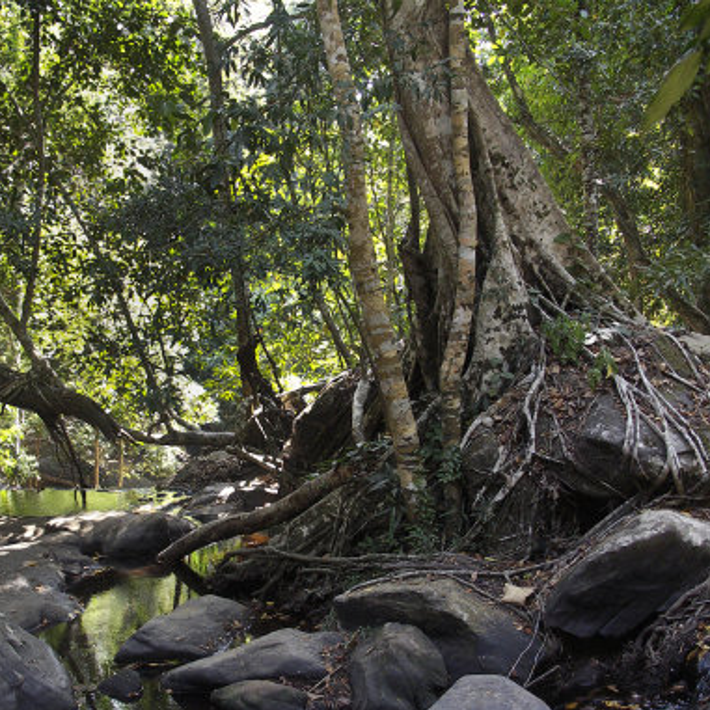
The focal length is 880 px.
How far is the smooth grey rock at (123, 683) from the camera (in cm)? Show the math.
Edges: (97, 685), (143, 685)
Actual span ≈ 31.5 cm
Apparent span = 143 - 97 = 46 px
Depth = focal length · actual span / apparent span = 880 · 31.5 / 46 = 602.6 cm
